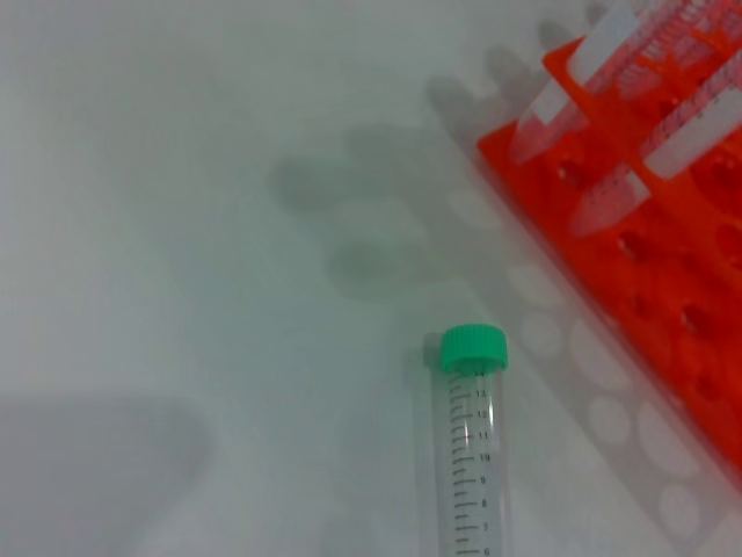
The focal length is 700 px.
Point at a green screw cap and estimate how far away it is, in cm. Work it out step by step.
Location: (472, 348)
Opposite edges: (441, 349), (506, 349)
Span in pixels = 506 - 441 = 65 px
Physical span ≈ 2.0 cm
Distance from the camera = focal length × physical span / span in pixels = 700 × 2.0 / 65 = 21.5 cm
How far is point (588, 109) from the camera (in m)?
0.22
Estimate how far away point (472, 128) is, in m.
0.28
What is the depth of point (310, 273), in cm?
22.4
